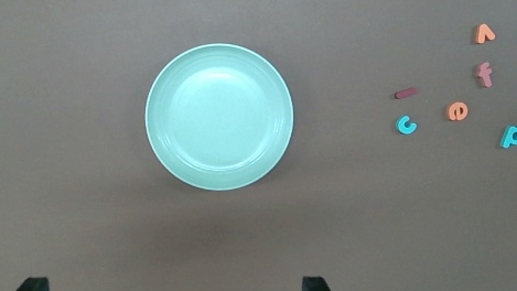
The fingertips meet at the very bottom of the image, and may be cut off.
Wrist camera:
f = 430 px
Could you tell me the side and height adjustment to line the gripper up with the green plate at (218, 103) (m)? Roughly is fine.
Right 0.03 metres and up 0.05 metres

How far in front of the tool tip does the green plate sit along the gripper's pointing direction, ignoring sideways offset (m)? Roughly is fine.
0.43 metres

